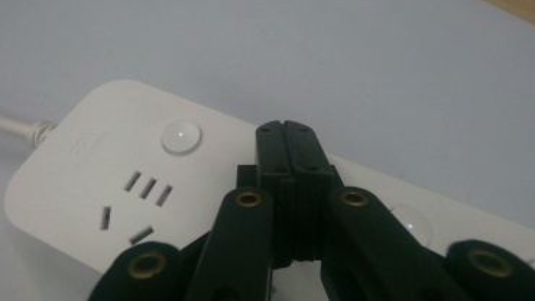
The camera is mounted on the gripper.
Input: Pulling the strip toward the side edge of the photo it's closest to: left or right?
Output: left
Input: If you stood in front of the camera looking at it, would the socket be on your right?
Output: yes
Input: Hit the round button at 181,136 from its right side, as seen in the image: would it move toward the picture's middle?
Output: no
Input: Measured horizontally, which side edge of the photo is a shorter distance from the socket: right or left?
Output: left
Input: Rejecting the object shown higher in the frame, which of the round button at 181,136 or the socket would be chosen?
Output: the socket
